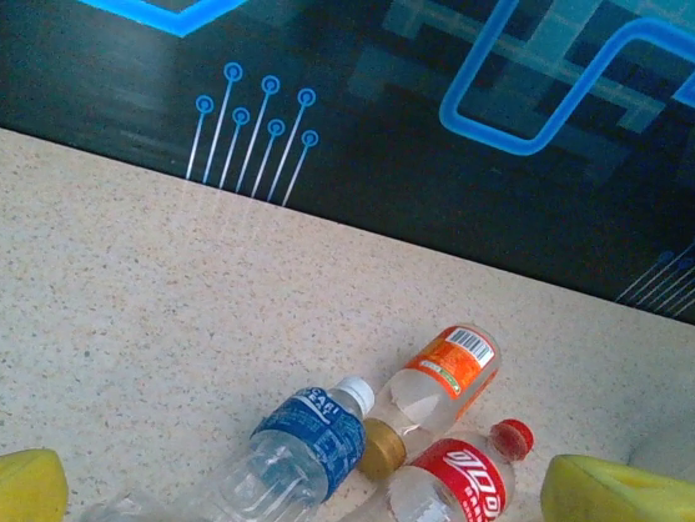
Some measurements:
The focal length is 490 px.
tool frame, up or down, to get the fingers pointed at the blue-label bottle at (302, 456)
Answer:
down
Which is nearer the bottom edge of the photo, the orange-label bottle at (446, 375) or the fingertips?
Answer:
the fingertips
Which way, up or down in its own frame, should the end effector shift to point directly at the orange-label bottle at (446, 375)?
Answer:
down
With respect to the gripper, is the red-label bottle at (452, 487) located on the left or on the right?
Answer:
right
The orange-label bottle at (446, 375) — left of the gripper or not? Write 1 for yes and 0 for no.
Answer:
0
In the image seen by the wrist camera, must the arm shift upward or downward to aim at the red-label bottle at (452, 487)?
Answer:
down
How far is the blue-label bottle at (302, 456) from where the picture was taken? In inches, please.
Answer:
around 10.9 in
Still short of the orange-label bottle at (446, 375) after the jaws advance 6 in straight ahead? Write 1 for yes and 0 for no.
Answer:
1
